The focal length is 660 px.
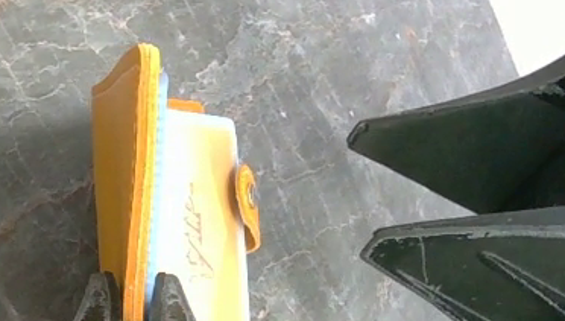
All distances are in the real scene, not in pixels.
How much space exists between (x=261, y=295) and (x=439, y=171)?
0.10 meters

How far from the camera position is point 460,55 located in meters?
0.60

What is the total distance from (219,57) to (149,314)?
0.684 ft

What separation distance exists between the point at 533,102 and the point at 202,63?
140mm

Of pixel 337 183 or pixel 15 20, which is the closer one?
pixel 15 20

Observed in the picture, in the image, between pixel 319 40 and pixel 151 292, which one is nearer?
pixel 151 292

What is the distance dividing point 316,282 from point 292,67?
0.12m

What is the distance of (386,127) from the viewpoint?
1.005 feet

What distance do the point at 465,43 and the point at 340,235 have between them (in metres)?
0.33

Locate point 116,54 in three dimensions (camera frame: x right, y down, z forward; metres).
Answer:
(-0.065, -0.042, 0.252)

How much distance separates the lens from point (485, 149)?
31.2 cm

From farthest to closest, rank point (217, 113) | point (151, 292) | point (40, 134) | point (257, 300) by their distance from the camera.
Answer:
point (217, 113)
point (257, 300)
point (40, 134)
point (151, 292)

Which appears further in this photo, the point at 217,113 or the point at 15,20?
the point at 217,113

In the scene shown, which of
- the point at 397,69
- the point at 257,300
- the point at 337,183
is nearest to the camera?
the point at 257,300

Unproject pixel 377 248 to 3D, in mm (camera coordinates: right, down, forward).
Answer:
(30, 30, 227)

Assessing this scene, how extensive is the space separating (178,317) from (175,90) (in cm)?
17.4

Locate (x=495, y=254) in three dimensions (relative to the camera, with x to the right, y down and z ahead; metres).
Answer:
(0.066, 0.031, 0.224)

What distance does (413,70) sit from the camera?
49.6cm

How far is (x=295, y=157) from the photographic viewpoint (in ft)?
1.09

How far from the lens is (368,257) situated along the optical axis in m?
0.23

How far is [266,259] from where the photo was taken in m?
0.28

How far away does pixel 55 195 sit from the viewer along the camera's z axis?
0.673ft

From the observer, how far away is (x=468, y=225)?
223 millimetres
